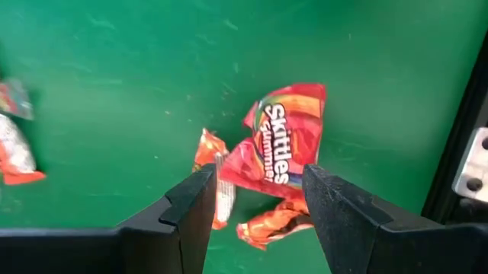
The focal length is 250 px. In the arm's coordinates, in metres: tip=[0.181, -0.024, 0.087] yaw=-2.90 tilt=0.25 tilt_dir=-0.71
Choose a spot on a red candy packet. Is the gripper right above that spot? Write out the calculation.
Red candy packet: at (267, 160)
Spot straight below the gripper: (272, 148)
Offset right in the picture ≈ -0.004 m
Offset up in the picture ≈ -0.008 m
Picture right, in the arm's axes = (cos(yaw), sin(yaw)) = (cos(-2.90), sin(-2.90)) = (-0.971, -0.239)
Picture up, in the arm's axes = (-sin(yaw), cos(yaw)) = (0.239, -0.971)
Move = offset right * picture right + offset up * picture up = -0.004 * (-0.971, -0.239) + (-0.008) * (0.239, -0.971) = (0.002, 0.009) m
Goal = tip + move = (0.181, -0.024) + (0.002, 0.009) = (0.183, -0.015) m
Length of the move = sqrt(0.002^2 + 0.009^2) = 0.009 m
Lined up (within 0.02 m)? 0.009 < 0.02, so yes
